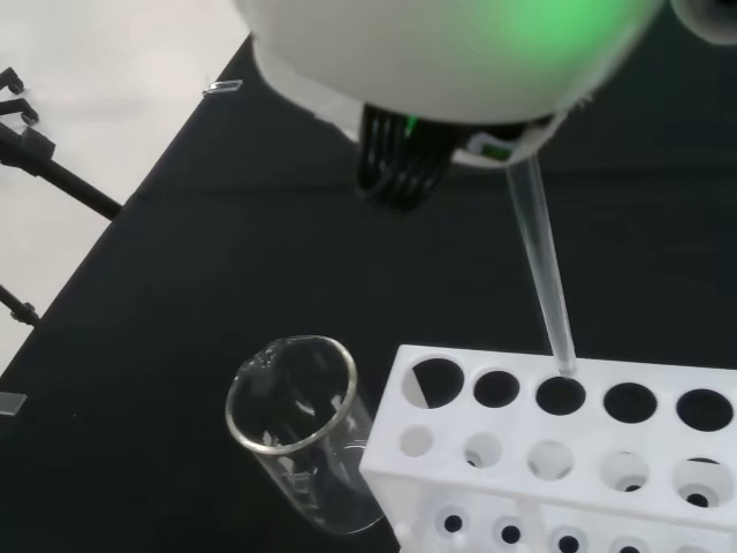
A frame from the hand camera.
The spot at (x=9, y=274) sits 192.9 centimeters from the camera.
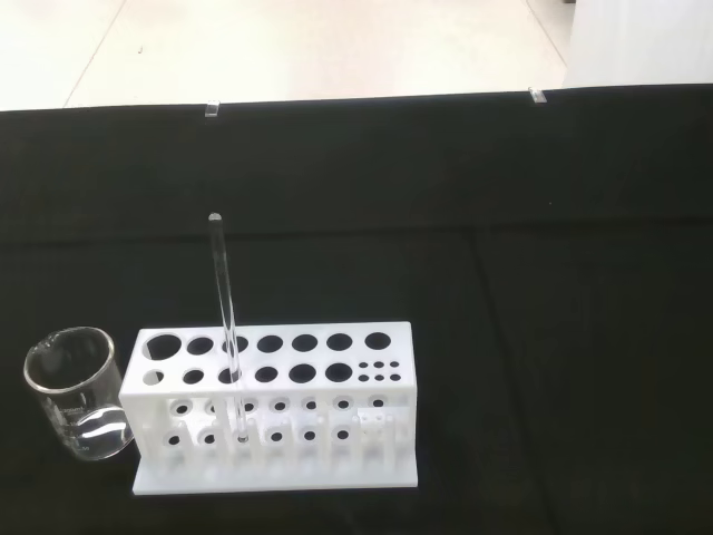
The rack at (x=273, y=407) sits 59.1 centimeters from the camera.
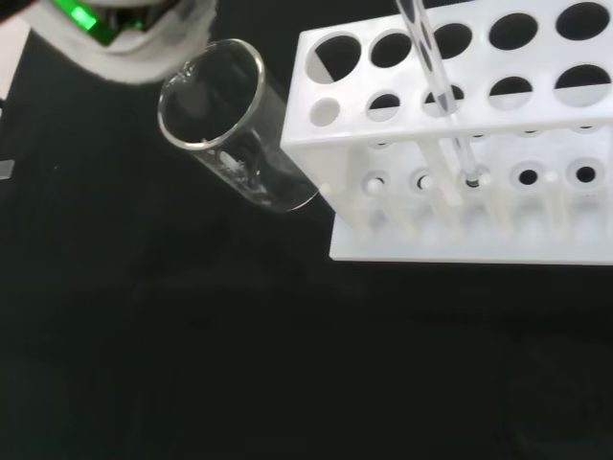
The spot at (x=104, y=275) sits 43.4 centimeters from the camera.
